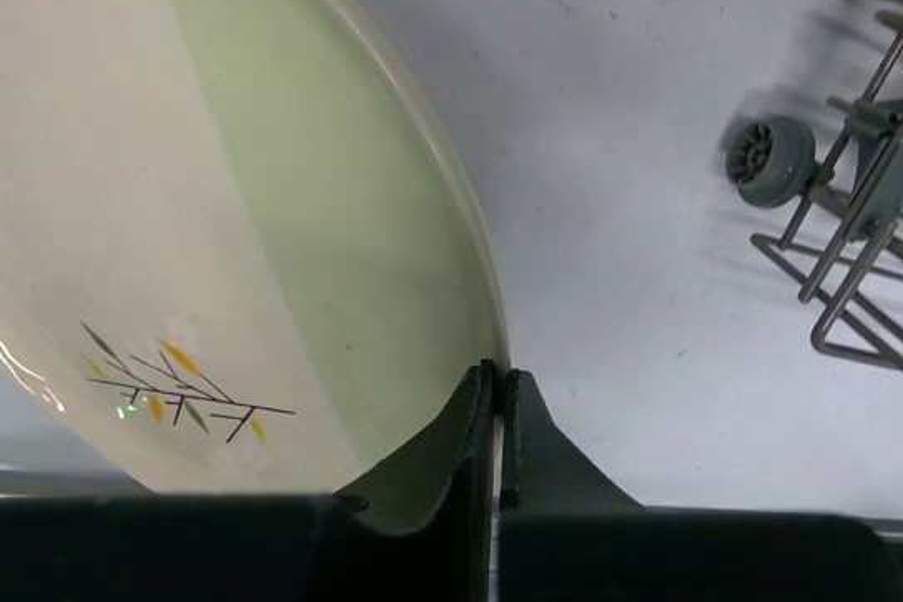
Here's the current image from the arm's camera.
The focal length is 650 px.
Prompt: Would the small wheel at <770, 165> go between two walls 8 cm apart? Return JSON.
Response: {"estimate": true}

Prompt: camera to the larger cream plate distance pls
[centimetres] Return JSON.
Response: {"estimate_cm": 17.3}

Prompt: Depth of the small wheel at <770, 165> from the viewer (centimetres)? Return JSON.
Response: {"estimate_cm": 23.6}

